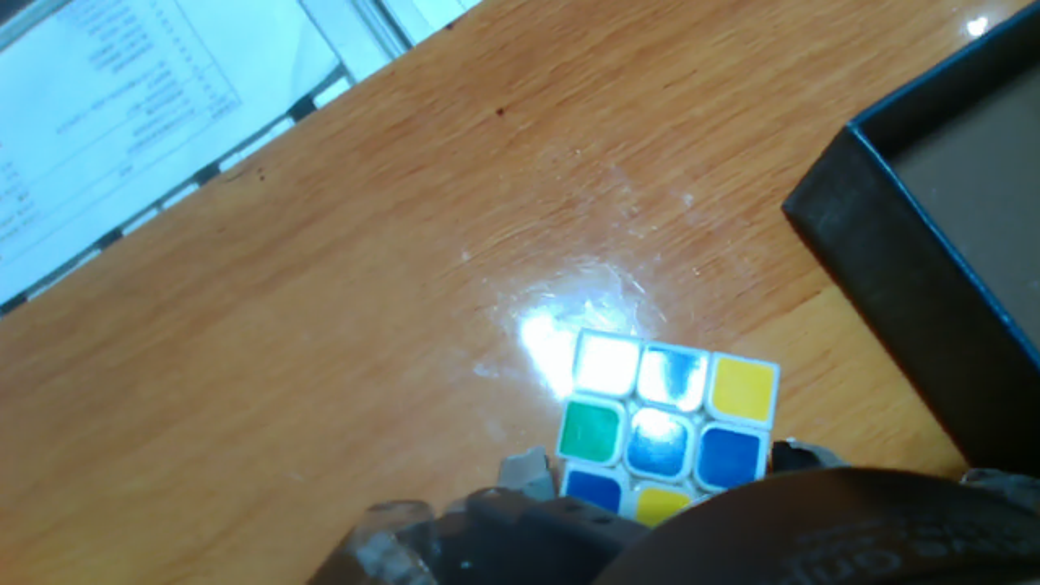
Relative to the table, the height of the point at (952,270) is 6.9 cm.
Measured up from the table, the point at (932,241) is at 7.0 cm.
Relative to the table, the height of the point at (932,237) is 7.1 cm.
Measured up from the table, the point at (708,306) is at 0.0 cm.
